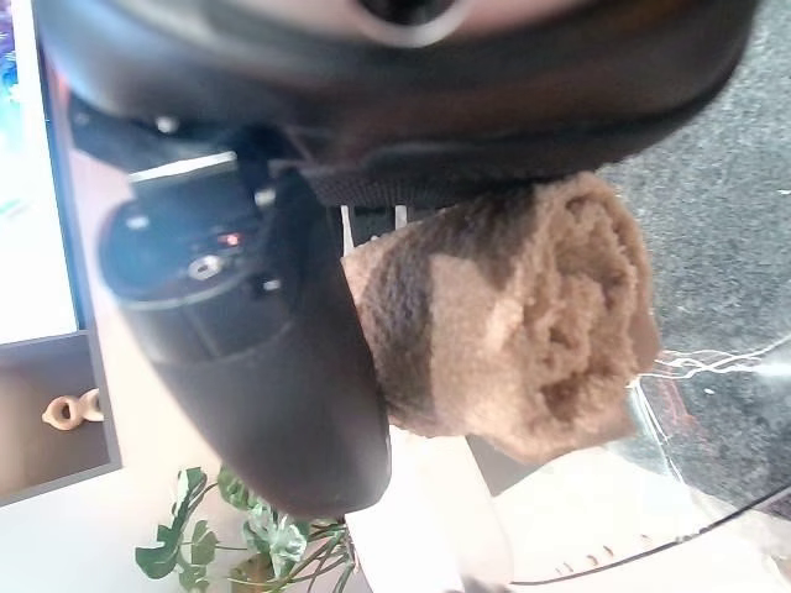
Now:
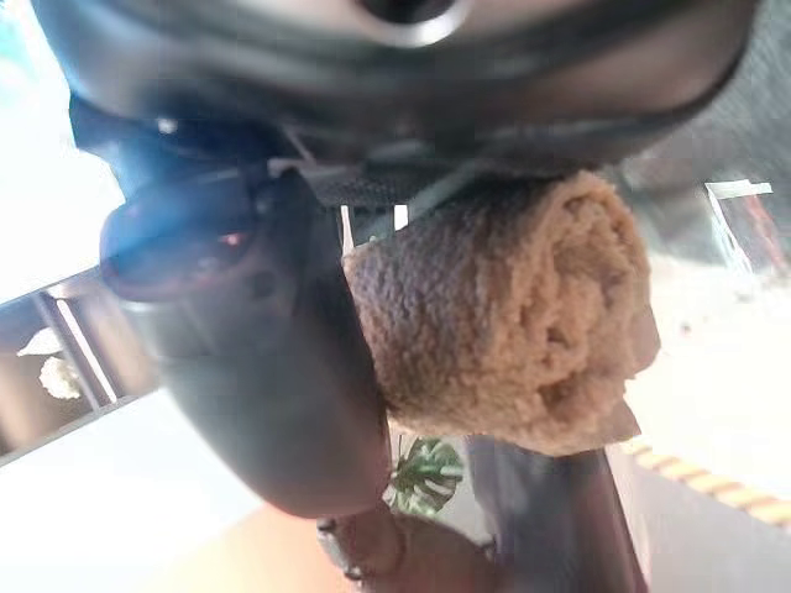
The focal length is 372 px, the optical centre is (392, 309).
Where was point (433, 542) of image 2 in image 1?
out of view
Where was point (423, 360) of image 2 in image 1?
moved
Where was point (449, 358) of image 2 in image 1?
moved
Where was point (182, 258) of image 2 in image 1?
moved
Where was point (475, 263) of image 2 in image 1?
moved
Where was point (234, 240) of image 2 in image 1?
moved
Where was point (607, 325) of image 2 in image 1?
moved
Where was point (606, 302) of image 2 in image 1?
moved
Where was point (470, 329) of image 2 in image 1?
moved
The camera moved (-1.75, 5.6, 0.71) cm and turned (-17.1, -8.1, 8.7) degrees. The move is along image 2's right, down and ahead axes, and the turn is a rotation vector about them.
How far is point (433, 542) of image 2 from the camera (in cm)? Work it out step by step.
Same point in image 1: out of view, so can't triangulate
Estimated depth ≈ 17.2 cm
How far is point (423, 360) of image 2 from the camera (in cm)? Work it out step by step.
Same point in image 1: it moved, so can't triangulate
Estimated depth ≈ 7.5 cm
